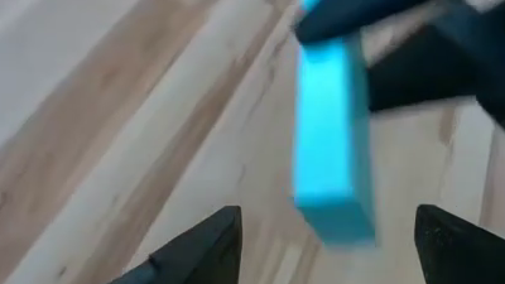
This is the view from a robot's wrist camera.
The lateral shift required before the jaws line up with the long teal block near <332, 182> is 1 mm to the left.
